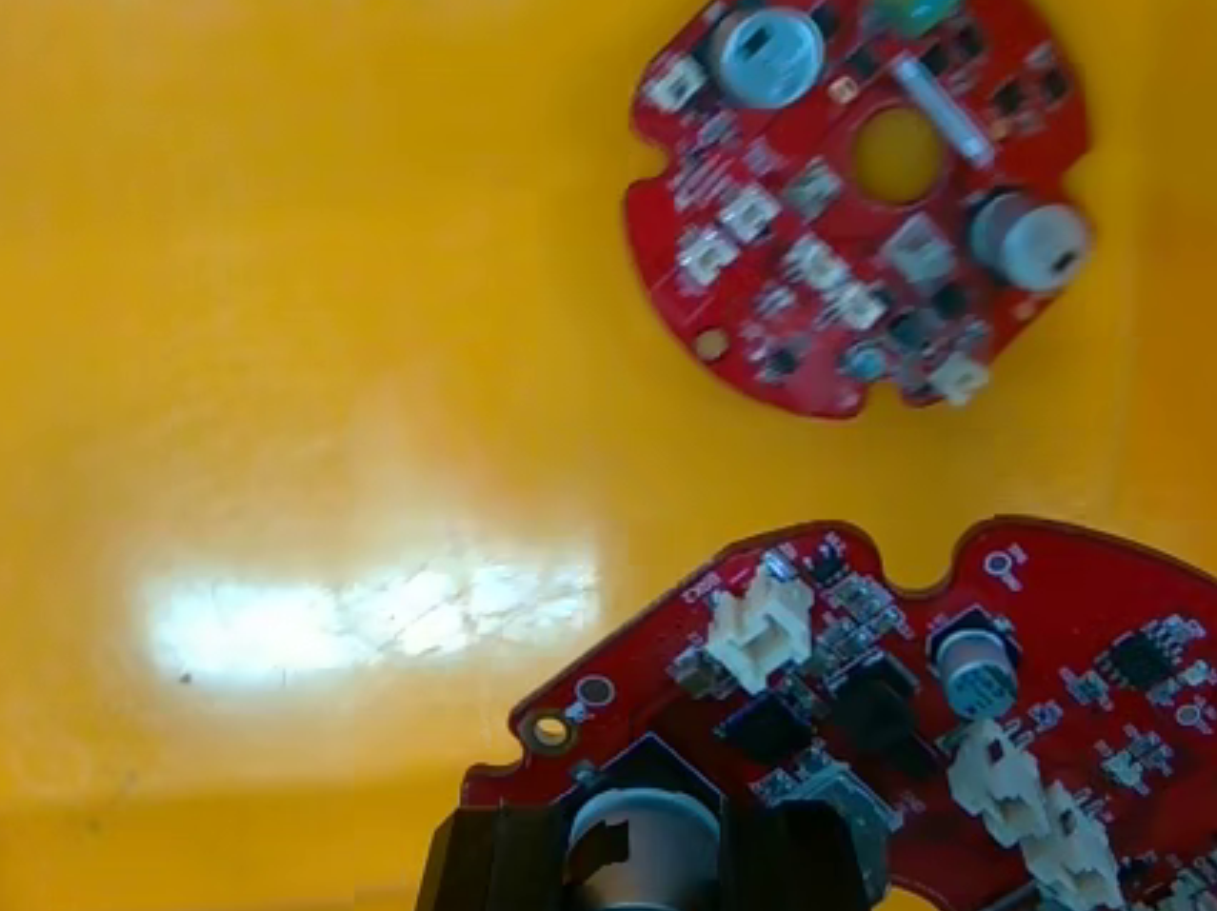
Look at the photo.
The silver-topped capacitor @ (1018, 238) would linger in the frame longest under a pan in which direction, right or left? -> right
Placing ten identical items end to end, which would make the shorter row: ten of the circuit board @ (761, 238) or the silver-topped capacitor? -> the silver-topped capacitor
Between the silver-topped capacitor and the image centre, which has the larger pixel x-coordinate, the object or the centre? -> the object
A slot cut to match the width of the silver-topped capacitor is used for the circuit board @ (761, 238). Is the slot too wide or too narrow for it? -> too narrow
